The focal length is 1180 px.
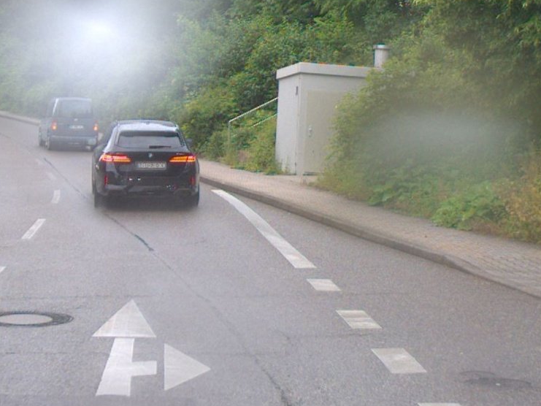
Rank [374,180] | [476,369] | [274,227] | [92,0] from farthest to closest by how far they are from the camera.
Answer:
1. [92,0]
2. [374,180]
3. [274,227]
4. [476,369]

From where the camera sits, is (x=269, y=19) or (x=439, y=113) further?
(x=269, y=19)

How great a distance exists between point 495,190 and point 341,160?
8642 millimetres

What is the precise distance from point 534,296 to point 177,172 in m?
9.92

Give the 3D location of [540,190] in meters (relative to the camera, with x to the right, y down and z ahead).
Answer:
(3.65, -0.15, 15.93)

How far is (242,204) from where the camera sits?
71.7 feet

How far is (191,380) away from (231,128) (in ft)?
89.5

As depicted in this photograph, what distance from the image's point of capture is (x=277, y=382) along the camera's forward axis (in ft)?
24.5

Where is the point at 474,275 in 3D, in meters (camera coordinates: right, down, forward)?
(2.24, 0.76, 12.96)

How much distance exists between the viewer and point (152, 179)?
66.2ft

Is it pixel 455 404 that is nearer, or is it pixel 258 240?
pixel 455 404

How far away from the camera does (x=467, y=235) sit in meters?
16.2

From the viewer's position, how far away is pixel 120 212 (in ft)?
66.1

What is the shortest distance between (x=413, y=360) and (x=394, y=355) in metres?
0.17

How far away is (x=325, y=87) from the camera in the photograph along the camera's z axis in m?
30.3

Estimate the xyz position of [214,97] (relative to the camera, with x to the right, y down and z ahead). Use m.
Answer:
(-1.87, -3.37, 39.42)

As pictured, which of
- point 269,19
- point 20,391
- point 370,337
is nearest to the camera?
point 20,391

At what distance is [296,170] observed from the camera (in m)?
30.2

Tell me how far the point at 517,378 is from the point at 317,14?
132 ft

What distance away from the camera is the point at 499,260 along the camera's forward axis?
1370 centimetres

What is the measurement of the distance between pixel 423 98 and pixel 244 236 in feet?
32.6

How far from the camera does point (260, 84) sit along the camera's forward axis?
3808 centimetres

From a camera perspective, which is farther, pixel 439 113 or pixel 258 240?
pixel 439 113
